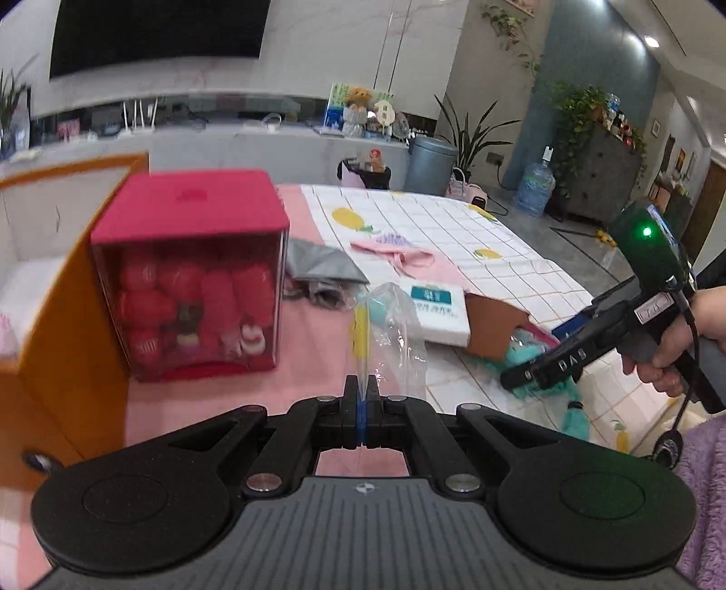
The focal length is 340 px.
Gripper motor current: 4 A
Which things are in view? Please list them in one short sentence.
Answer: The view includes a red box with a clear front, a white box, a potted plant, a large water bottle, and a hand holding a black device.
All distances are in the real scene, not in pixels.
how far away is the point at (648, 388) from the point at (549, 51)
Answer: 266.3 cm
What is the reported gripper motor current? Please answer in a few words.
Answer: It is 4 A.
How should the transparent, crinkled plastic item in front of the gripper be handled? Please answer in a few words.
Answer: Grasp it gently to avoid crushing.
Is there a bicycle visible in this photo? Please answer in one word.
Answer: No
